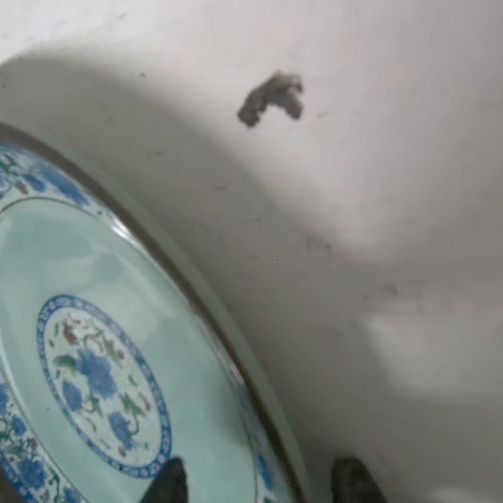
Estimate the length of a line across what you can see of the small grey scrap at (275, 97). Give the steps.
True size ≈ 1.0 cm
Endpoints: (242, 103), (301, 93)
Apparent size = √((301 - 242)² + (103 - 93)²) = 60 px
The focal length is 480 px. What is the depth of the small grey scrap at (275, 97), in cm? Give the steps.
Depth = focal length × true size / apparent size = 480 × 1.0 / 60 = 8.0 cm
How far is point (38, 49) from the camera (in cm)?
10.6
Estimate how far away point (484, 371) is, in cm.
7.3
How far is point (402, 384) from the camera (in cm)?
8.2
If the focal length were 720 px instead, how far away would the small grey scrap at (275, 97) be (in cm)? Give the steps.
Depth = focal length × true size / apparent size = 720 × 1.0 / 60 = 12.0 cm
